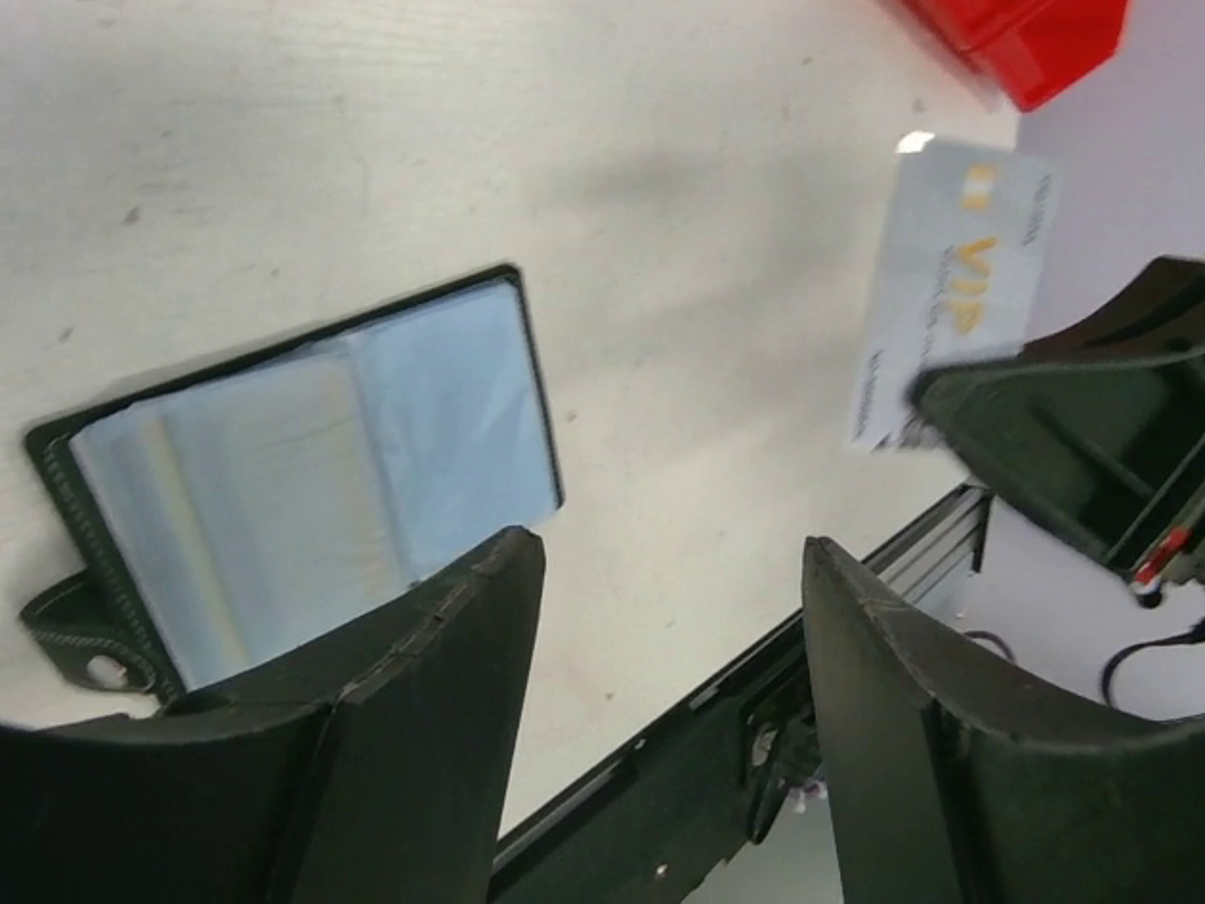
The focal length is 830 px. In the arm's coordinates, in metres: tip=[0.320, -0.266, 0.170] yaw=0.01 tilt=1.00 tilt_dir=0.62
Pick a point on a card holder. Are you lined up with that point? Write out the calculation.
Card holder: at (96, 631)
Spot straight below the gripper: (266, 390)
Error right in the image ≈ -0.058 m
Error up in the image ≈ -0.045 m
Image right, in the arm's axes = (cos(yaw), sin(yaw)) = (cos(0.01), sin(0.01)) = (1.000, 0.010)
Image up, in the arm's axes = (-sin(yaw), cos(yaw)) = (-0.010, 1.000)
Move = error right · image right + error up · image up = -0.058 · (1.000, 0.010) + (-0.045) · (-0.010, 1.000) = (-0.058, -0.046) m
Goal = tip + move = (0.320, -0.266) + (-0.058, -0.046) = (0.262, -0.312) m
Distance to move = √((-0.058)² + (-0.046)²) = 0.074 m
Lined up (within 0.02 m)? 0.074 ≥ 0.02, so no
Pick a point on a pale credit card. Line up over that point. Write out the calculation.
Pale credit card: at (972, 197)
Spot straight below the gripper: (266, 390)
Error right in the image ≈ 0.125 m
Error up in the image ≈ 0.054 m
Image right, in the arm's axes = (cos(yaw), sin(yaw)) = (cos(0.01), sin(0.01)) = (1.000, 0.010)
Image up, in the arm's axes = (-sin(yaw), cos(yaw)) = (-0.010, 1.000)
Move = error right · image right + error up · image up = 0.125 · (1.000, 0.010) + 0.054 · (-0.010, 1.000) = (0.124, 0.055) m
Goal = tip + move = (0.320, -0.266) + (0.124, 0.055) = (0.444, -0.211) m
Distance to move = √(0.124² + 0.055²) = 0.136 m
Lined up before the move (within 0.02 m)? 0.136 ≥ 0.02, so no
